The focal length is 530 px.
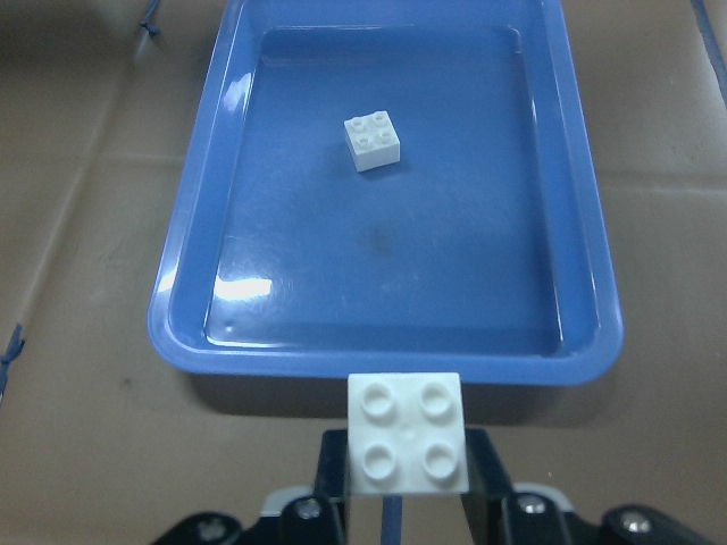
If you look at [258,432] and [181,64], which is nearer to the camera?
[258,432]

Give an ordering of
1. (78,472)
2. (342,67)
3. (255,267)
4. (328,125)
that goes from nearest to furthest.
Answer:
(78,472) → (255,267) → (328,125) → (342,67)

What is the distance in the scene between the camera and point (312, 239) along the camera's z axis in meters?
0.353

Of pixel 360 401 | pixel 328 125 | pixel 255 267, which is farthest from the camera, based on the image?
pixel 328 125

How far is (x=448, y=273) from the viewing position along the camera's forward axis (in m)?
0.336

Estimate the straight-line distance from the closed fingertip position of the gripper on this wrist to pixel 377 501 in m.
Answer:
0.132

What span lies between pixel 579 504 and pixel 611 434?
0.042 m

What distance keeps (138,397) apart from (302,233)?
0.143 metres

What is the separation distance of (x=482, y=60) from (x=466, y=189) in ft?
0.421

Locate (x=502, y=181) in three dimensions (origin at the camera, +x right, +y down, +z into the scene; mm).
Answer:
(95, -64, 368)

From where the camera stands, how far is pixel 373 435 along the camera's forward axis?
0.143 m

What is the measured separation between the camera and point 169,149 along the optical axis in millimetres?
398

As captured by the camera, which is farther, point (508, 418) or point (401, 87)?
point (401, 87)

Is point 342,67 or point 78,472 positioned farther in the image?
point 342,67

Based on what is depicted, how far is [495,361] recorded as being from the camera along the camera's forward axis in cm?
27.6

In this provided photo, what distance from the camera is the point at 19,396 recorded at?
0.312 meters

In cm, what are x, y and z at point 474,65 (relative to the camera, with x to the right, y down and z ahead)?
(8.7, -16.6, 42.2)

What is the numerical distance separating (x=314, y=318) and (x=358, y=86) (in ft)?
0.654

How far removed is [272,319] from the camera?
0.327 m

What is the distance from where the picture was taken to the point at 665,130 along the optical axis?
38.4cm

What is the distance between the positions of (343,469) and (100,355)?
0.245m

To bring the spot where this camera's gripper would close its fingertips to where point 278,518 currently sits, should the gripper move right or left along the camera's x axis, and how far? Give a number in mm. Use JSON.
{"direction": "left", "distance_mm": 30}

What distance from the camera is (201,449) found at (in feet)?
0.962

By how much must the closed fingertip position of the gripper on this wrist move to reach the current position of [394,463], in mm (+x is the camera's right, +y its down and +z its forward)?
(-4, -8, -22)

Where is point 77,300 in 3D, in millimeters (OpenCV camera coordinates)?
(-186, 18, 341)

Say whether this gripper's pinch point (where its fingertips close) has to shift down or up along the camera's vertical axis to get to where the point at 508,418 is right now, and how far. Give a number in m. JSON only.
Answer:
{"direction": "down", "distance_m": 0.023}

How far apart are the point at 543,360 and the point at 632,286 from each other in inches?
3.81
